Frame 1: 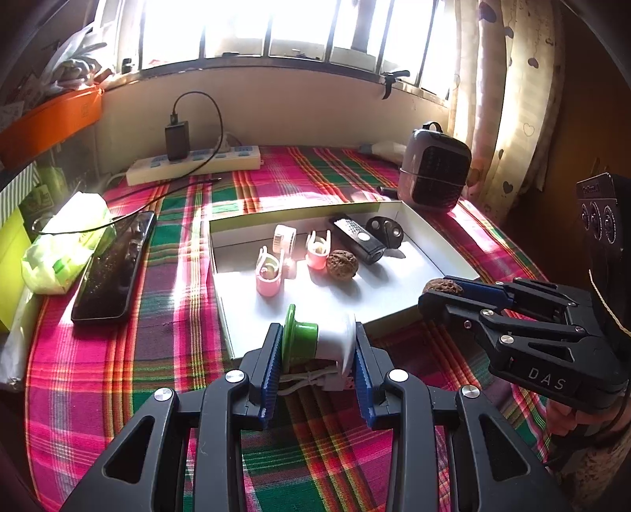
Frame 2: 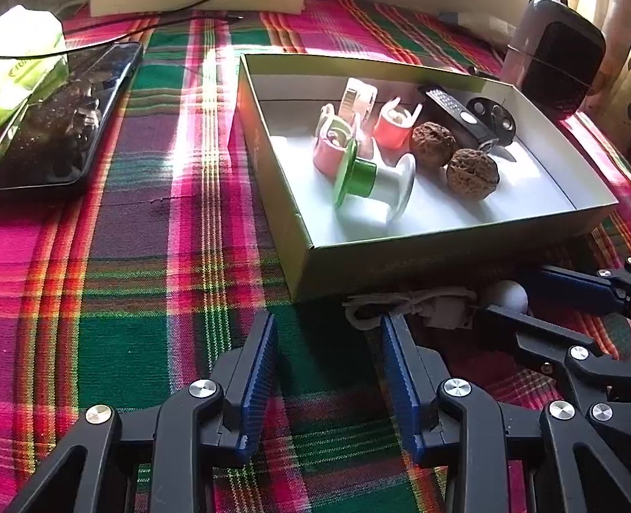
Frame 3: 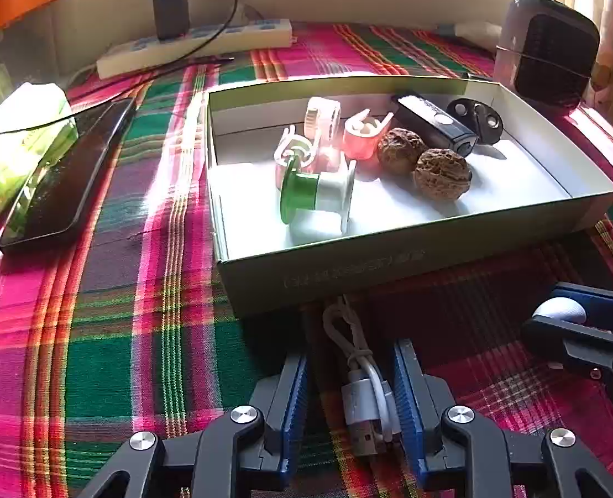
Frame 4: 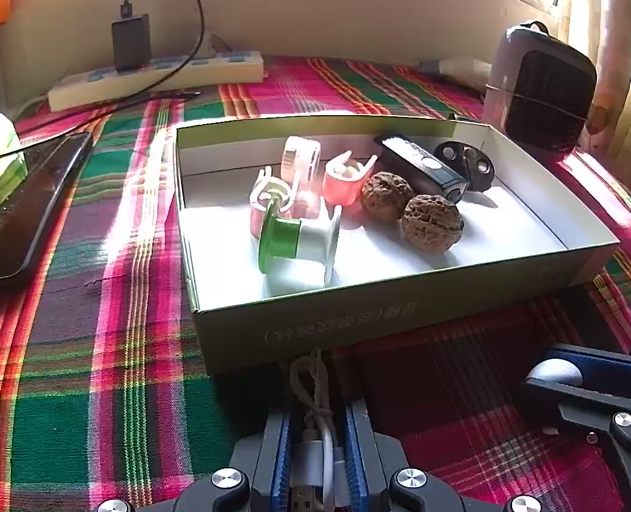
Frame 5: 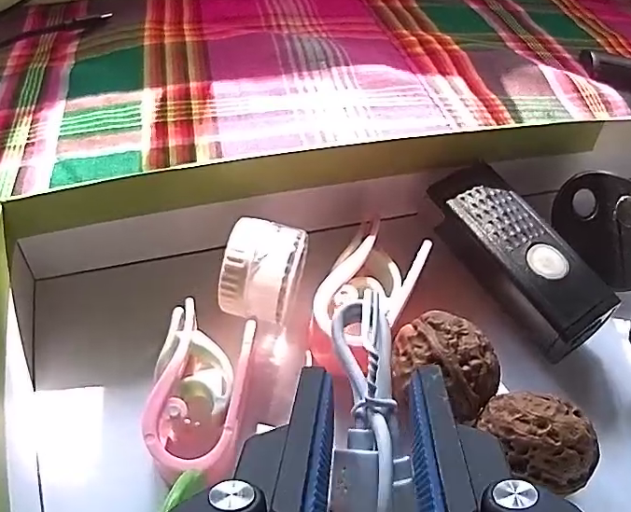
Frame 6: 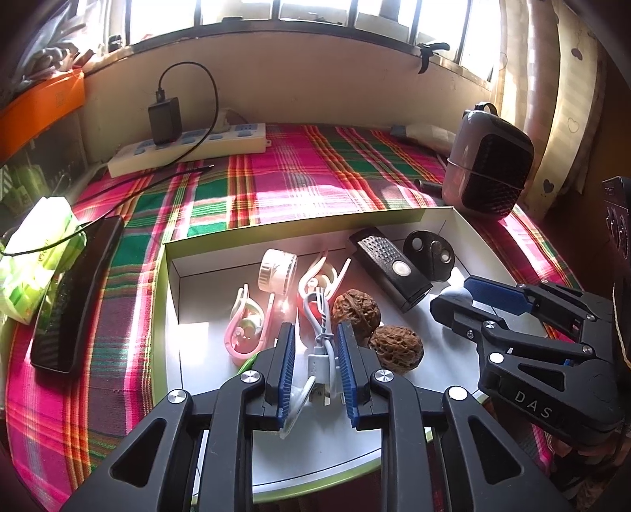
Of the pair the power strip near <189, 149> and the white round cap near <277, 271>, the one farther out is the power strip.
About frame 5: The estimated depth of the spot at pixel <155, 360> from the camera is 15.5 cm.
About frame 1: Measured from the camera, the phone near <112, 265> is 18.7 cm away.
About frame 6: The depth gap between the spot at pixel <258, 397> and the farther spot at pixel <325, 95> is 31.0 cm.
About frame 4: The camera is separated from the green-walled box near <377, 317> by 13.5 cm.
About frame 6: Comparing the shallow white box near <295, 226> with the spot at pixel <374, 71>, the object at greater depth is the spot at pixel <374, 71>.
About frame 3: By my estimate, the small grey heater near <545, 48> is 23.4 cm from the camera.
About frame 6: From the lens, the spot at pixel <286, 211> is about 22.1 cm away.
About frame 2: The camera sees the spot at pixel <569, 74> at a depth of 27.4 cm.
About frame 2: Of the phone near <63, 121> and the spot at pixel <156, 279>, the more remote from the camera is the phone near <63, 121>.
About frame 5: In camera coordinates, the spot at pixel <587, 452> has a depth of 11.8 cm.
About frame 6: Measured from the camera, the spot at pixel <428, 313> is 16.1 cm away.
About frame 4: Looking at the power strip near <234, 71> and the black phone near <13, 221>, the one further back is the power strip.
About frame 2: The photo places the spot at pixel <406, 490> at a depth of 10.6 cm.
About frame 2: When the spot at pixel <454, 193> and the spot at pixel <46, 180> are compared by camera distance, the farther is the spot at pixel <454, 193>.
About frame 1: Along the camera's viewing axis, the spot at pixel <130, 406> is 11.4 cm out.
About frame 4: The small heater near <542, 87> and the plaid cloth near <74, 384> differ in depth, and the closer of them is the plaid cloth.
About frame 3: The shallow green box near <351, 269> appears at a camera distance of 12.9 cm.
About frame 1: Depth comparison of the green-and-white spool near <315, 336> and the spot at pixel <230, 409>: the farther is the green-and-white spool near <315, 336>.
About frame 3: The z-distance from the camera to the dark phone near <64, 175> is 19.4 cm.
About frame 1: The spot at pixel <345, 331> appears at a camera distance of 10.4 cm.
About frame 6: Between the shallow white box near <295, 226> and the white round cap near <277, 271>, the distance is 3.7 cm.
